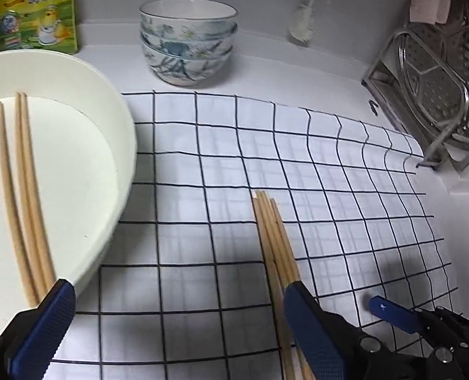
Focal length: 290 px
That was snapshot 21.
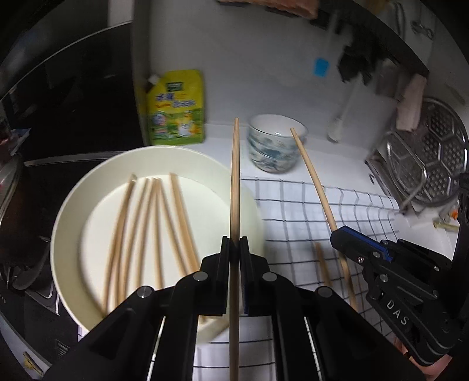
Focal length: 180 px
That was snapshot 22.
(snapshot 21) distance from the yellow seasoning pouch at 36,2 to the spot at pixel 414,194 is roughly 61.2 cm
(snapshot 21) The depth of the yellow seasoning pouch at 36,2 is 27.2 cm.
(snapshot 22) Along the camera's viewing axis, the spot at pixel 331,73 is 29.7 cm out.
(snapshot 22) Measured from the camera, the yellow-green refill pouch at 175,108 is 34.5 cm away.
